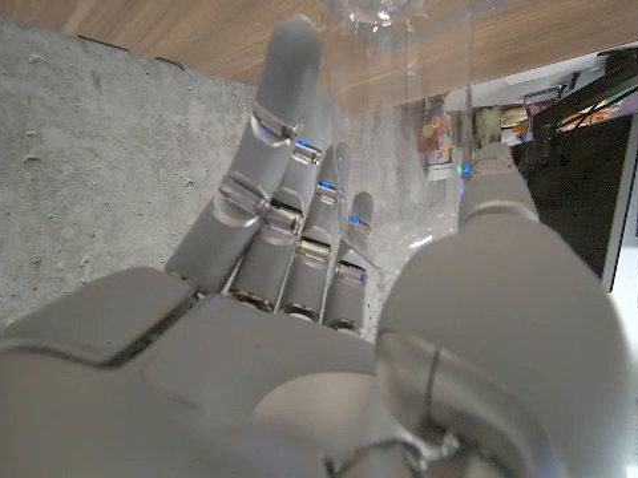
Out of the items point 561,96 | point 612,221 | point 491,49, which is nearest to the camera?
point 491,49

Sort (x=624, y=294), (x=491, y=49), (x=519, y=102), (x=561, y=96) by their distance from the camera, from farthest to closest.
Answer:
(x=624, y=294), (x=519, y=102), (x=561, y=96), (x=491, y=49)

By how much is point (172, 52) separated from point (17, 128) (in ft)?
0.53

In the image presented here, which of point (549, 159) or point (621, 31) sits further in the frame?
point (549, 159)

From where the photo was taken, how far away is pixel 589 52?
406 mm

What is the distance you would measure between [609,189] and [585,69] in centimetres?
25.8

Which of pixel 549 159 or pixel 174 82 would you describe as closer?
pixel 174 82

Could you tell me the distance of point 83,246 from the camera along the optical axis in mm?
341

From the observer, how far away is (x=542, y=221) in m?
0.78

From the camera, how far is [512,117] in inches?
38.11

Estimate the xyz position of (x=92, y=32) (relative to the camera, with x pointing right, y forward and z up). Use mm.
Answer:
(-220, 324, 188)

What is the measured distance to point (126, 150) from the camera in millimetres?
370

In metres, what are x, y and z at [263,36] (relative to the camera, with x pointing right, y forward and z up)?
(-0.059, 0.341, 0.208)

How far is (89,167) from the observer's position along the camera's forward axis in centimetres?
34.5

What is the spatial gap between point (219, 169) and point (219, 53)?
0.14m

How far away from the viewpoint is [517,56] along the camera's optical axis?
1.332 ft

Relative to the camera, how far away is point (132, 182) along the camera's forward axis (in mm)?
374

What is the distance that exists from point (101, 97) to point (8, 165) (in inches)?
4.11

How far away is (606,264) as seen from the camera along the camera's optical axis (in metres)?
0.59

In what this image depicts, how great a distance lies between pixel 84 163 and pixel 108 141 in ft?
0.11

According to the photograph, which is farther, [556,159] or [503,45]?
[556,159]

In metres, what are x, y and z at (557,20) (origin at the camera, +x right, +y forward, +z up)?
(0.279, 0.318, 0.236)

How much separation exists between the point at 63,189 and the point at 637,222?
2188mm
